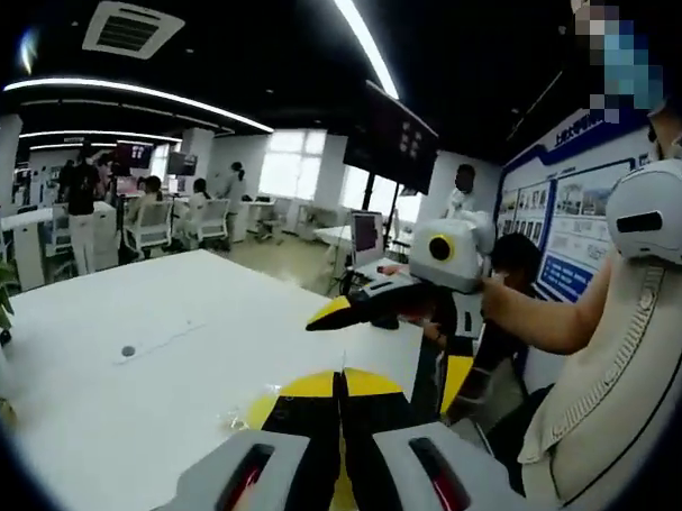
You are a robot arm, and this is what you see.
- Point [307, 192]: how much farther than point [328, 266]? A rough figure will do. Tell me briefly.
- It's 1.5 metres deeper.
- Please estimate how far point [315, 262] lies from point [266, 238]. A rough figure will do. Tell me briefly.
- Around 1.5 metres, point to point.
- Say the depth of point [236, 208]. A rough figure will do. Tell me briefly.
- Estimated at 3.6 metres.
- i need the depth for point [205, 367]
A rough figure will do. Tell me briefly.
- I'd say 0.4 metres.
- Find the depth of point [435, 191]. A rough figure will do. Tell me briefly.
- 4.4 metres from the camera.
